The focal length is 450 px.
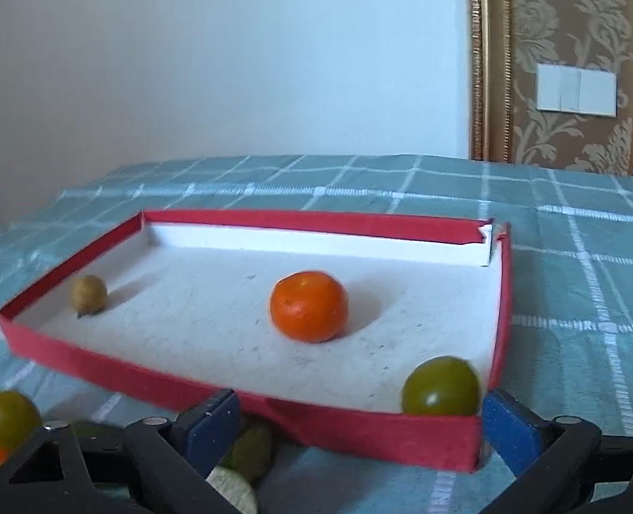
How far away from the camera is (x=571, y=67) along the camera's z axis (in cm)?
70.0

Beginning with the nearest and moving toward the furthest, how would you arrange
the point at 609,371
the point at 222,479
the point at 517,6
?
the point at 222,479, the point at 609,371, the point at 517,6

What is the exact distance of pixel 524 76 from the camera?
72.0 centimetres

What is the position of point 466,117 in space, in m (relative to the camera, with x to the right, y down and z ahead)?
(0.273, -0.264, 0.785)

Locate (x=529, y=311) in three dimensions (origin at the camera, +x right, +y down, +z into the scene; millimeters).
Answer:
(136, 34, 266)

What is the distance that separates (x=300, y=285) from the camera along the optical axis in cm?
25.5

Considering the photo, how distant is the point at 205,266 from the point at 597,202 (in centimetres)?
41.0

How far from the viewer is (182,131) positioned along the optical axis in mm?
918

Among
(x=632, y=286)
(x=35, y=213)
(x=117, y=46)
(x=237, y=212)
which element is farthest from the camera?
(x=117, y=46)

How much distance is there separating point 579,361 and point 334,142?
753 mm

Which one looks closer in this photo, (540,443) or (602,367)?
(540,443)

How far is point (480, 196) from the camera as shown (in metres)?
0.466

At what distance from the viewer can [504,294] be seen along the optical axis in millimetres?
230

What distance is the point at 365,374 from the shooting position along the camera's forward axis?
23.1 centimetres

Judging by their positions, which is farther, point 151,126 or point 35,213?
point 151,126

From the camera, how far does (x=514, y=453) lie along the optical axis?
9.6cm

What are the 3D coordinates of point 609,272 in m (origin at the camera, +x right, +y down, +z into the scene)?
(0.225, 0.009, 0.296)

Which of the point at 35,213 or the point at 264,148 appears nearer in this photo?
the point at 35,213

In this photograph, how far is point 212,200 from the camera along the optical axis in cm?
52.7

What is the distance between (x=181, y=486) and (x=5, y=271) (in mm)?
476

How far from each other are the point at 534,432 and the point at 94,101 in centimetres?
106.2

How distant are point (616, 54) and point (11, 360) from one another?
1.011 meters

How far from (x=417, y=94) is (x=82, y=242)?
0.673 m
